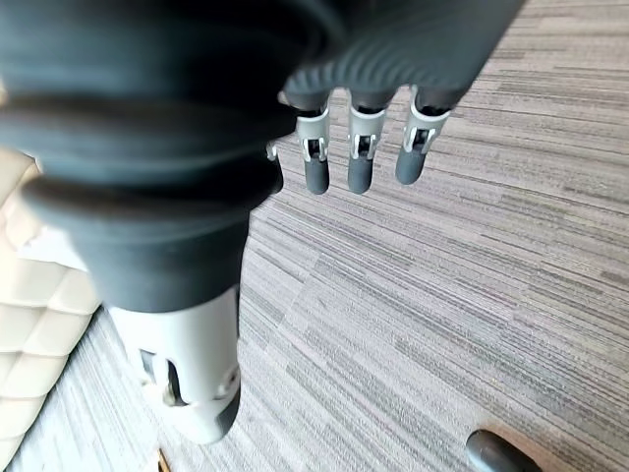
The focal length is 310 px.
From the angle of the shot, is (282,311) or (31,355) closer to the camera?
(282,311)

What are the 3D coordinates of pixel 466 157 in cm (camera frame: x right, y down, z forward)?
(35.6, -20.1, 67.3)

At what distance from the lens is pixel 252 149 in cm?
6.2

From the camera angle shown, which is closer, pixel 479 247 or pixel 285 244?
pixel 479 247

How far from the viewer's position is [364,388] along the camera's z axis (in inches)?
25.68

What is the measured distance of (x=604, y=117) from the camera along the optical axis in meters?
0.554

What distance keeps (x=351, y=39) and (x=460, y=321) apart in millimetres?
626

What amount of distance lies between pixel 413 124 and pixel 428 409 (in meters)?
0.590

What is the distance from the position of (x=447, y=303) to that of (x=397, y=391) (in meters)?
0.201

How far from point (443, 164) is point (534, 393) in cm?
47.1

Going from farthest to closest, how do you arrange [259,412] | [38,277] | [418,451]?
1. [38,277]
2. [259,412]
3. [418,451]

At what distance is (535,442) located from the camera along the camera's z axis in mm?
495

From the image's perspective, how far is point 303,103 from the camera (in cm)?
11.4

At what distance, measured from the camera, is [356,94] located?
11.4 cm

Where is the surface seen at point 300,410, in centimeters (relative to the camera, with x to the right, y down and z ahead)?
(-0.2, 36.5, 71.1)

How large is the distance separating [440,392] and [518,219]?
0.361m

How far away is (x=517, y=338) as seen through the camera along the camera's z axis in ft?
1.779

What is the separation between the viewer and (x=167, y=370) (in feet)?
0.231

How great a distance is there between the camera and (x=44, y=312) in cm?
116.1

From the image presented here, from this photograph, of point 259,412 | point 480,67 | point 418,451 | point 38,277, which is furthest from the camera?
point 38,277

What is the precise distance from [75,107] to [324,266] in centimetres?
74.9

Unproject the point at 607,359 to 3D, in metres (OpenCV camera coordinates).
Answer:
(0.475, 0.168, 0.476)

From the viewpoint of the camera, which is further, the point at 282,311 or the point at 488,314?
the point at 282,311
